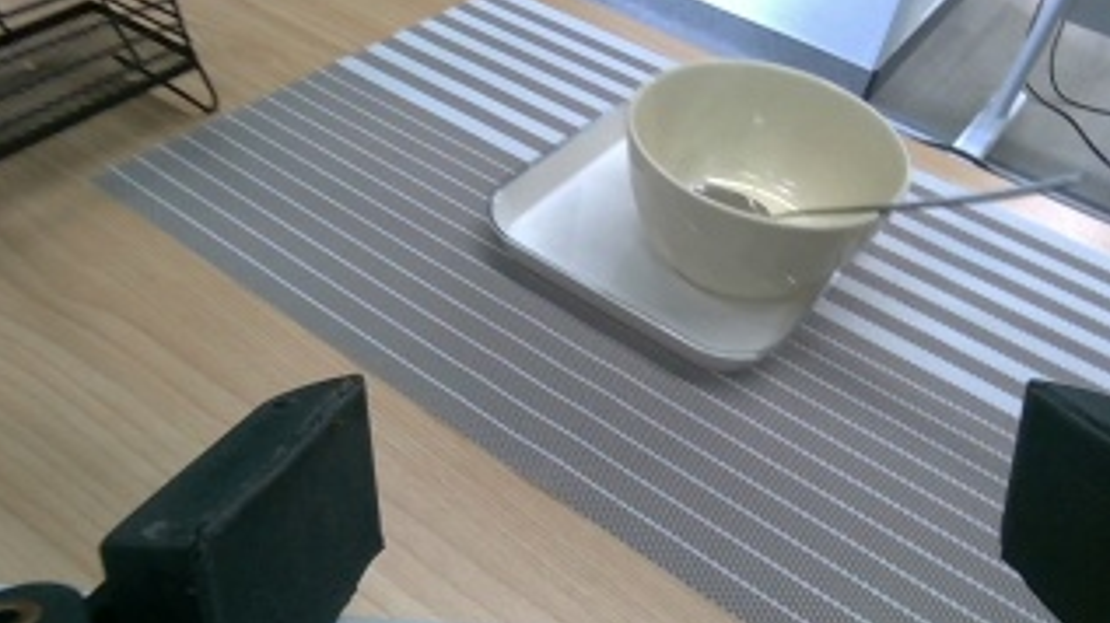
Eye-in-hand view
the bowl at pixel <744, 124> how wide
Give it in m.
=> About 0.116 metres across.
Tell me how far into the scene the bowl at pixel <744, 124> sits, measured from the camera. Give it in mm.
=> 367 millimetres from the camera.
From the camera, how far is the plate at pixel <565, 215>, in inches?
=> About 14.6 inches.
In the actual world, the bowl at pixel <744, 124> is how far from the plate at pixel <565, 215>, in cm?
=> roughly 9.7 centimetres
